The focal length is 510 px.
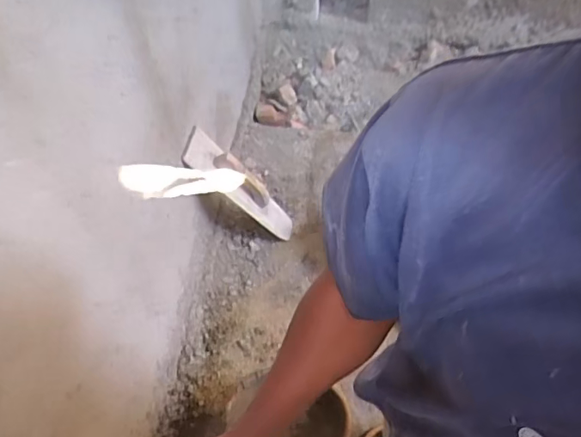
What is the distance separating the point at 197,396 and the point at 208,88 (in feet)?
2.862

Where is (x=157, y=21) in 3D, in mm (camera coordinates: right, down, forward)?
(-282, -417, 1092)

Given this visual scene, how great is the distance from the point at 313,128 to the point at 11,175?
1.267 m

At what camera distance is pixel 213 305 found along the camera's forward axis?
147.4cm

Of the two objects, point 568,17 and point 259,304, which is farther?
point 568,17

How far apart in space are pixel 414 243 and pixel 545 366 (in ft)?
0.270

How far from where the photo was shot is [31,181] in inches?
28.99

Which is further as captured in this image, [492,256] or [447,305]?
[447,305]

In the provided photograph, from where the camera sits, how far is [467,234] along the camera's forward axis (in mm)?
246

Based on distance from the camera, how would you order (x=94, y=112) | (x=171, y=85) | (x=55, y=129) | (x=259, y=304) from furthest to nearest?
(x=259, y=304)
(x=171, y=85)
(x=94, y=112)
(x=55, y=129)

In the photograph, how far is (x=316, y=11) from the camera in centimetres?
203.0

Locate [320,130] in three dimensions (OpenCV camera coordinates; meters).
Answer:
(0.106, -0.316, 1.845)

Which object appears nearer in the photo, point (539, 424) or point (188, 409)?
point (539, 424)

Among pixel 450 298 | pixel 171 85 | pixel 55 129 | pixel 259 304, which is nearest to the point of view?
pixel 450 298

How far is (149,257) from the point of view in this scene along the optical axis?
1193mm

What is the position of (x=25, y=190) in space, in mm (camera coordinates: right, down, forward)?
(-374, -39, 726)

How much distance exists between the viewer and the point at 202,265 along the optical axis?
1492 mm

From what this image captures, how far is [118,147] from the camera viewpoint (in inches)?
38.60

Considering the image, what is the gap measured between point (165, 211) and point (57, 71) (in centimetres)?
51.6

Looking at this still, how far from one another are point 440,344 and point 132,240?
89.8 cm

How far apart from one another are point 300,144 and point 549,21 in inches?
37.66

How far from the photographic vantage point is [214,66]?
1.571 metres

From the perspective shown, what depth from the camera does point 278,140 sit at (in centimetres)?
182.2
